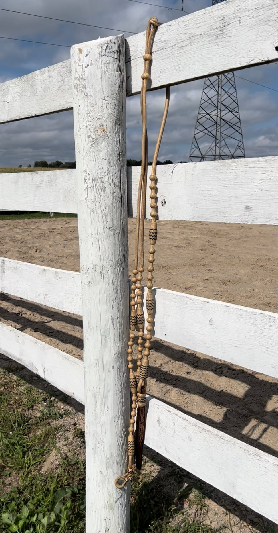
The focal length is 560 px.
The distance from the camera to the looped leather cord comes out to 1.34 m.
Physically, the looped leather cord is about 1.12 m in length.
